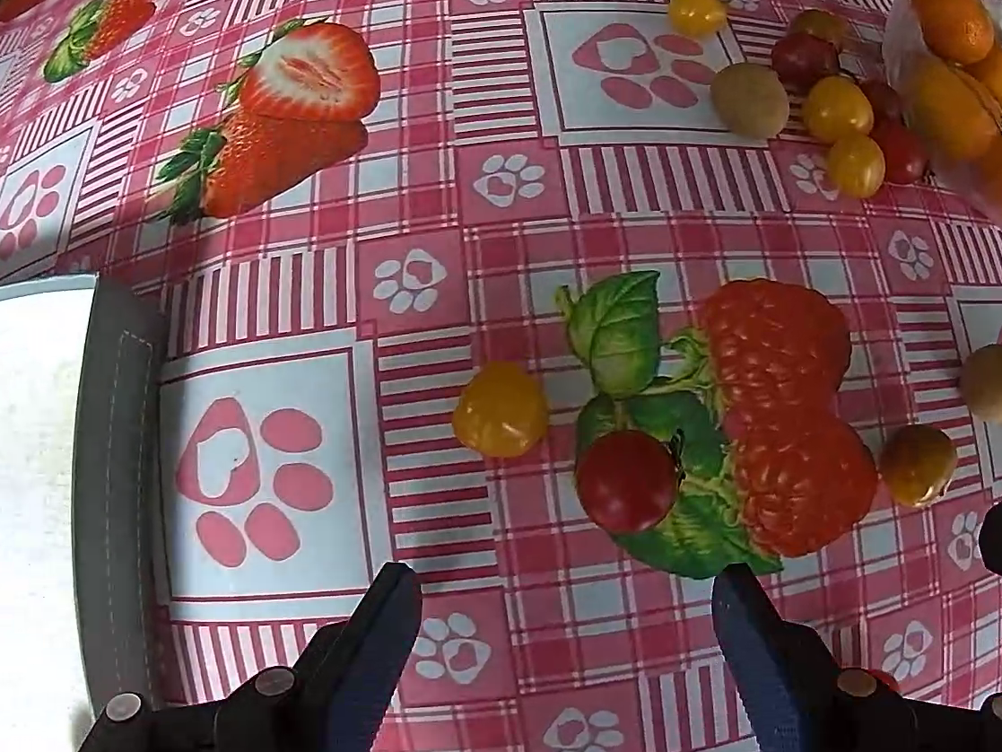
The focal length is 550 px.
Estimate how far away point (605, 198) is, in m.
0.145
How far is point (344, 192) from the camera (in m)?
0.141
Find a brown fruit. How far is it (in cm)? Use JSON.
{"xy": [996, 380], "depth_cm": 12.8}
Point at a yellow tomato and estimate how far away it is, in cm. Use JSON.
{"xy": [502, 416], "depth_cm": 11.8}
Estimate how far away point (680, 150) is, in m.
0.150
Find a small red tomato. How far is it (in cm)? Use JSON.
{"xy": [906, 161], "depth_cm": 14.2}
